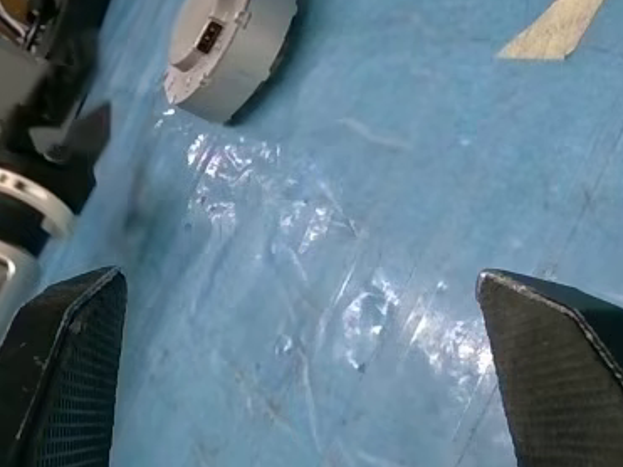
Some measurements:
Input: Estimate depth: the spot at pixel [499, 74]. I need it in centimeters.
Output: 21.5cm.
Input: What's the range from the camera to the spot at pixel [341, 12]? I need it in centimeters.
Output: 31.1cm.
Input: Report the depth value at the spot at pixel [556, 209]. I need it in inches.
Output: 7.1in.
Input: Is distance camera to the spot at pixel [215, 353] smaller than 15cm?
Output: No.
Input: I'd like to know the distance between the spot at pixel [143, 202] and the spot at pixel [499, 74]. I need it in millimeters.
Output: 263mm.
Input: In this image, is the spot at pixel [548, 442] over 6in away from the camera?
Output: No.
